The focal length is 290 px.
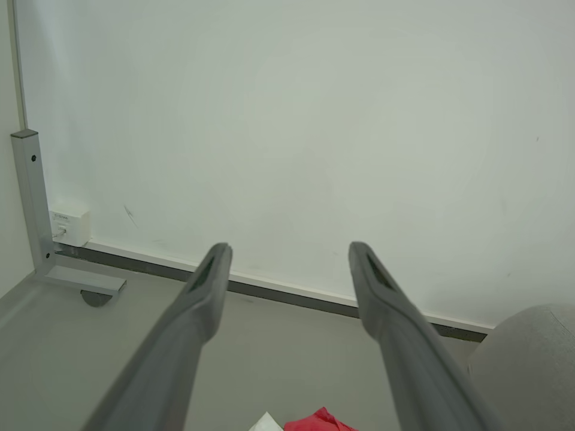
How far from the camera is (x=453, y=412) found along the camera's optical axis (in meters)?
0.05

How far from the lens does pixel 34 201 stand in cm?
54.9

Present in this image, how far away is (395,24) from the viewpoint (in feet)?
1.83

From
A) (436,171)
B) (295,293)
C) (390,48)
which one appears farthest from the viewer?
(295,293)

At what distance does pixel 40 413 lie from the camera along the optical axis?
450 millimetres

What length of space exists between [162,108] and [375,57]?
45.1cm

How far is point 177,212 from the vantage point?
0.73 m

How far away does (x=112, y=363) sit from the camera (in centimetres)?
56.4

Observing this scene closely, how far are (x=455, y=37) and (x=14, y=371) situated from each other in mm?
1050

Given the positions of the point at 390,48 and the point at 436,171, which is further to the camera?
the point at 436,171

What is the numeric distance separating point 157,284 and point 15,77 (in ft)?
1.78

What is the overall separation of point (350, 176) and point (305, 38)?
0.30 m

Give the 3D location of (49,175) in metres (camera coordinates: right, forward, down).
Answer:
(-0.582, 0.690, -0.100)

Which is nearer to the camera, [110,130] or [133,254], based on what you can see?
[110,130]

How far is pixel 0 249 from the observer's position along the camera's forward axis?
19.94 inches

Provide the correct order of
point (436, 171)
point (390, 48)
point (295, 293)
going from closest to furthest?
point (390, 48) → point (436, 171) → point (295, 293)

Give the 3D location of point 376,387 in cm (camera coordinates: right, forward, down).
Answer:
(21.2, 66.9, 41.0)

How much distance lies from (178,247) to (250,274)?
0.21 meters

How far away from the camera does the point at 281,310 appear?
81.3 centimetres

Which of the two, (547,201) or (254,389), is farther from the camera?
(547,201)

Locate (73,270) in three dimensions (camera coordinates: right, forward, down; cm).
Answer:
(-49.6, 65.2, 12.9)

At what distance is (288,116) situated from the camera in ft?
2.07

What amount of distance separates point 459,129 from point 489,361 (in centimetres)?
50.3
